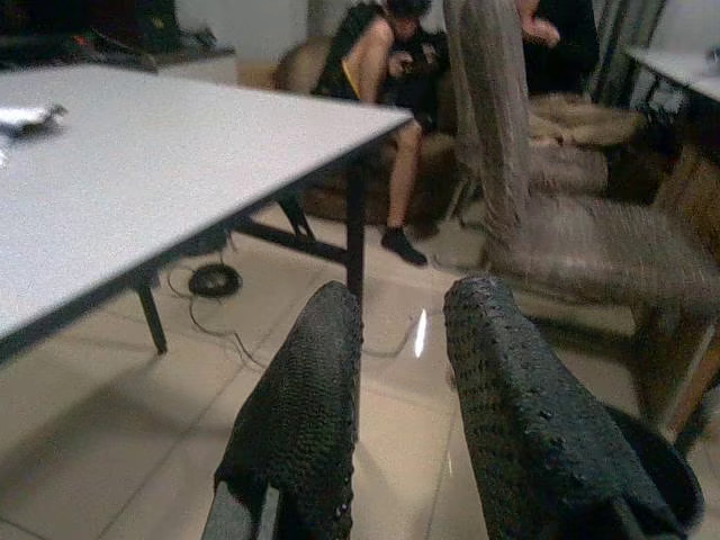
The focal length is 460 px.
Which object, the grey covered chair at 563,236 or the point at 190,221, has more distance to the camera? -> grey covered chair at 563,236
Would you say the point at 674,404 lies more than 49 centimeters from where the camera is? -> yes
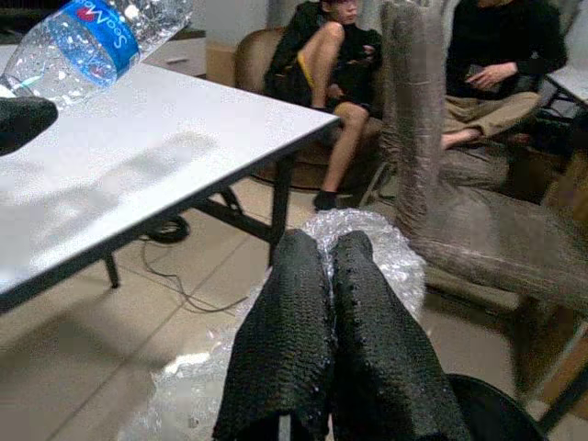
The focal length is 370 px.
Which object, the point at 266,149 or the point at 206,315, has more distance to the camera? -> point at 206,315
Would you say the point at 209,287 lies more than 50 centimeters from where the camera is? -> yes
